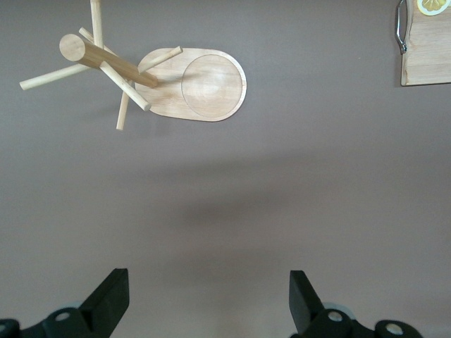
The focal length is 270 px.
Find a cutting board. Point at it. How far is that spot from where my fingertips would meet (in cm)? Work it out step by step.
Where the fingertips would meet: pixel (210, 275), depth ≈ 16.4 cm
Cutting board: pixel (426, 59), depth ≈ 52.0 cm
Forward = object depth - fingertip depth = 52.0 - 16.4 = 35.6 cm
Right of the fingertips ≈ 39.3 cm
Down from the fingertips ≈ -27.8 cm
Total distance = sqrt(forward^2 + right^2 + down^2) = sqrt(35.6^2 + 39.3^2 + (-27.8)^2) = 59.9 cm
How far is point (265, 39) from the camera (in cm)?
52.7
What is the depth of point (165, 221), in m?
0.606
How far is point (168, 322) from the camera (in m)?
0.660
